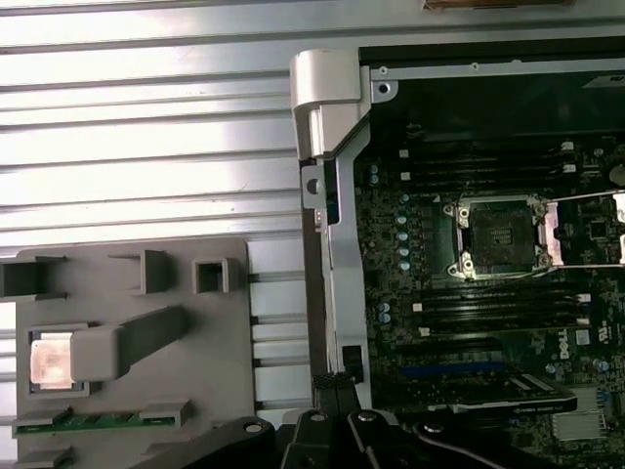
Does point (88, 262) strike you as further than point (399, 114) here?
Yes

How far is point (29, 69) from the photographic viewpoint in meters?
0.382

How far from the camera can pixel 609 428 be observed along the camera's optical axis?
0.343 meters

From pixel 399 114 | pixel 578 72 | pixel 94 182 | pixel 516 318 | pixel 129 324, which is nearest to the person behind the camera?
pixel 578 72

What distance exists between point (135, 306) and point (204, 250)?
0.271 ft

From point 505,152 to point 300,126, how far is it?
0.218m

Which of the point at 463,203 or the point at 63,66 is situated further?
the point at 63,66

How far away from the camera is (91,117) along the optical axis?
0.379m

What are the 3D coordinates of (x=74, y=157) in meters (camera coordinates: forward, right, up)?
(0.376, -0.231, 0.079)

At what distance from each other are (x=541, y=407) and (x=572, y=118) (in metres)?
0.231

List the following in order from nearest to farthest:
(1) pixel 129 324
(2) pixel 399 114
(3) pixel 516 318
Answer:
1. (1) pixel 129 324
2. (2) pixel 399 114
3. (3) pixel 516 318

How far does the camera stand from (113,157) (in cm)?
37.7

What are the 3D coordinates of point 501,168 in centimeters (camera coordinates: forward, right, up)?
(35.4, 17.5, 6.4)

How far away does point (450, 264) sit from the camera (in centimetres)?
35.0

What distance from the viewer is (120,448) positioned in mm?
352

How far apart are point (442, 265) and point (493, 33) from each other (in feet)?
0.799

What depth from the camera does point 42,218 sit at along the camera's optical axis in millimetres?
373

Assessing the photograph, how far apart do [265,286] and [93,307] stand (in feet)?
0.531

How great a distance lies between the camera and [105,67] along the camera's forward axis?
0.382 meters

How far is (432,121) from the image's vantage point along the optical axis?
0.987 feet

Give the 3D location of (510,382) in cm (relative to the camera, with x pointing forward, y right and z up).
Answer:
(30.3, 15.8, -11.4)

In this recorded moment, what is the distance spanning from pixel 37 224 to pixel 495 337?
44.5 cm
